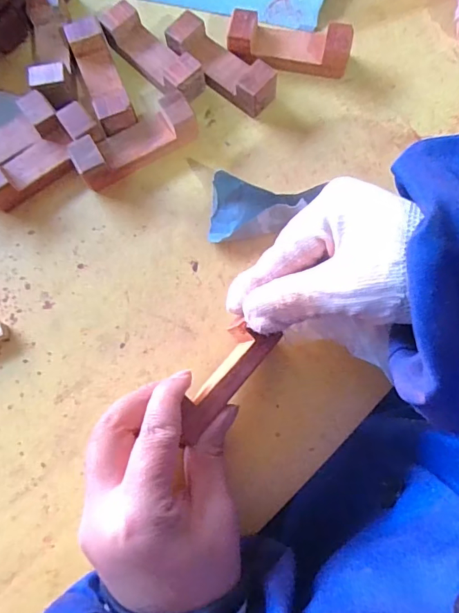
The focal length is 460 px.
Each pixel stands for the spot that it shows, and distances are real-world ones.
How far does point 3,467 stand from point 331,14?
13.84 inches

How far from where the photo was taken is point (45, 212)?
0.954 feet

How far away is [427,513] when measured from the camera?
0.24 m

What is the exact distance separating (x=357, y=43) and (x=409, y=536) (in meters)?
0.30

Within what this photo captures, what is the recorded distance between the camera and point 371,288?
0.667ft

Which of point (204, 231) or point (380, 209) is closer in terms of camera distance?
point (380, 209)

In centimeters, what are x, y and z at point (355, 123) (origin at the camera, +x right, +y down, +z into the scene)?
(8.1, -11.7, 29.7)

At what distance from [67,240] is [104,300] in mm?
46

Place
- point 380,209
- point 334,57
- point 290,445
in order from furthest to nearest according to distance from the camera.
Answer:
point 334,57
point 290,445
point 380,209

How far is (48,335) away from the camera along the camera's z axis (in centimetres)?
27.2

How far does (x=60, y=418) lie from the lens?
26.1cm

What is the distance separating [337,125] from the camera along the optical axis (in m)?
0.30

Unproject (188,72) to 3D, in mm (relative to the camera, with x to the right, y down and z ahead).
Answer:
(-25, -143, 284)

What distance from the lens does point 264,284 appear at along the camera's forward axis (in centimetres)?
23.5

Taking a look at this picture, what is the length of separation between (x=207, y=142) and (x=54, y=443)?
0.20 meters

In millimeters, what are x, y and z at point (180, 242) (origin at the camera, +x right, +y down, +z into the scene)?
(-30, -39, 282)

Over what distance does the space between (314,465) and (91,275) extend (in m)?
0.17

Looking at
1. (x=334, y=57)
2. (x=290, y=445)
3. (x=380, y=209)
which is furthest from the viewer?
(x=334, y=57)

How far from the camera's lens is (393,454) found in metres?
0.30

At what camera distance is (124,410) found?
0.725ft

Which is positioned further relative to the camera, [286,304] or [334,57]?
[334,57]

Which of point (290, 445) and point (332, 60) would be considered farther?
point (332, 60)

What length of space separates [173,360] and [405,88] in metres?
0.23
